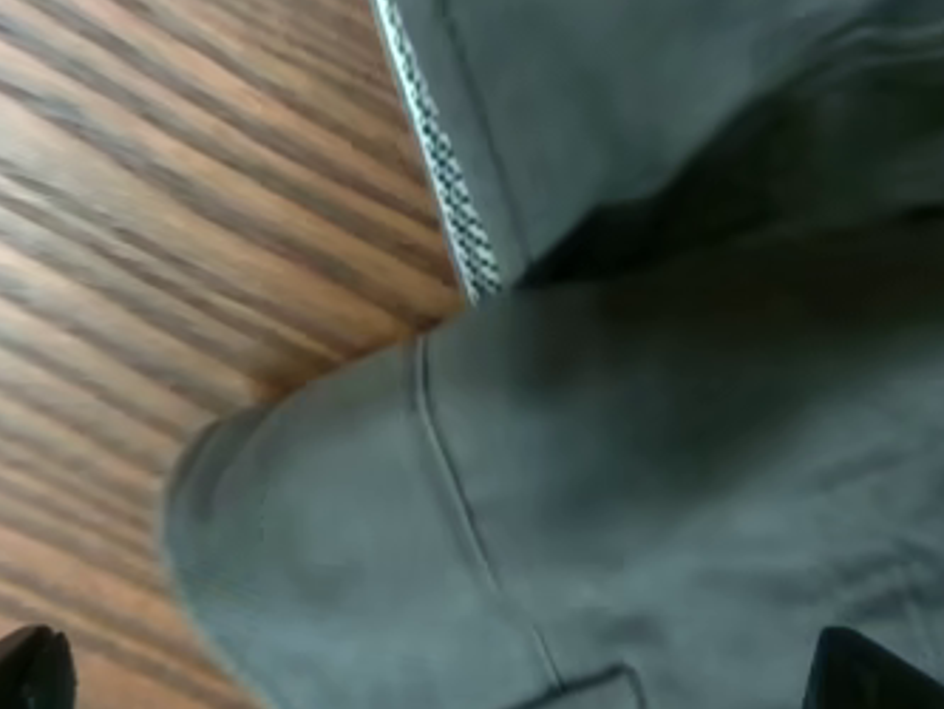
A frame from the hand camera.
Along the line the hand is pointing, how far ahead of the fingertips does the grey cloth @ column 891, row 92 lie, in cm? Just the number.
5.0
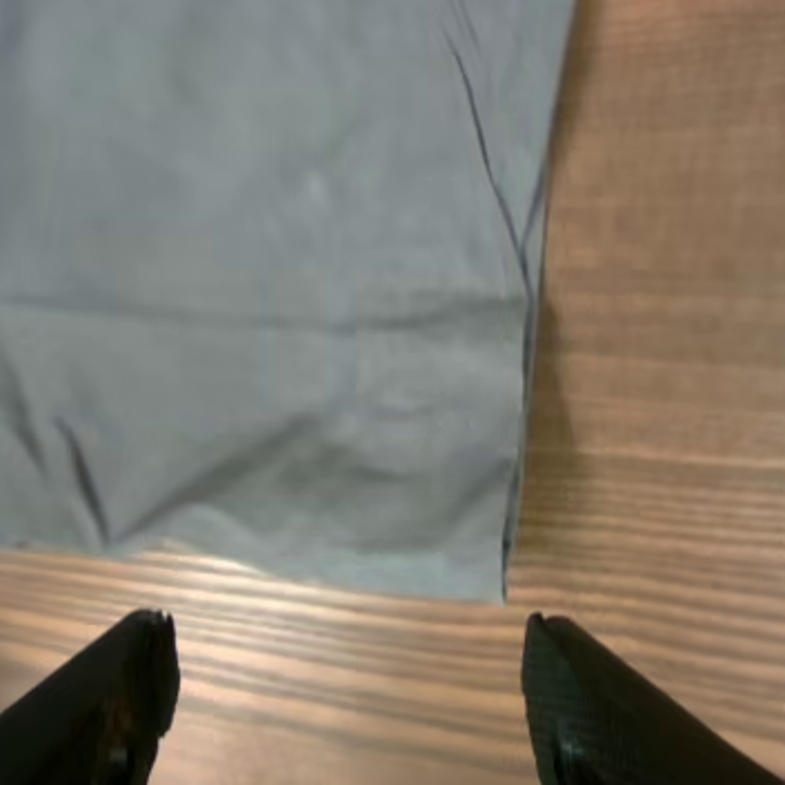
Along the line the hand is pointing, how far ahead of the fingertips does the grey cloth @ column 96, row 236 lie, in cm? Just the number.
19.6
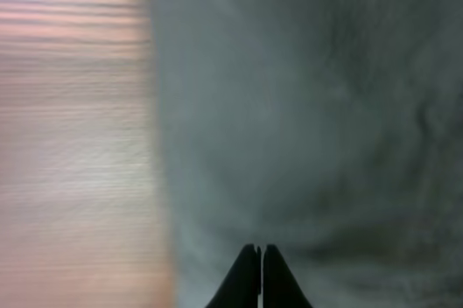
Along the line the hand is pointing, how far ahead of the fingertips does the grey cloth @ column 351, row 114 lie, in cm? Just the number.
6.2
